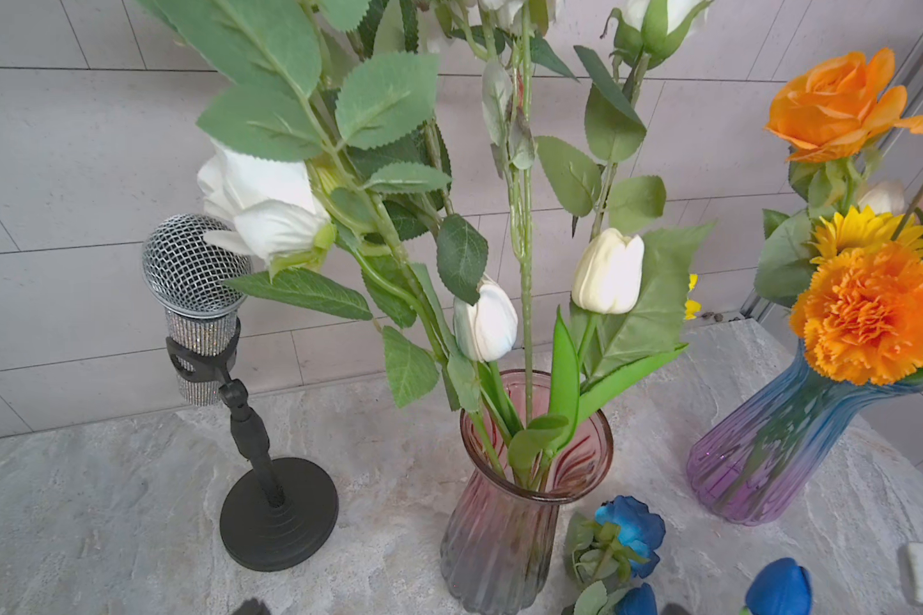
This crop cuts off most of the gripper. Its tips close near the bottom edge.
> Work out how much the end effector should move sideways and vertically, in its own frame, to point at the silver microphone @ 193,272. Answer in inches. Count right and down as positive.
[-5.4, -1.3]
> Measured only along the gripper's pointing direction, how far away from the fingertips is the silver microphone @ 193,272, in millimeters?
152
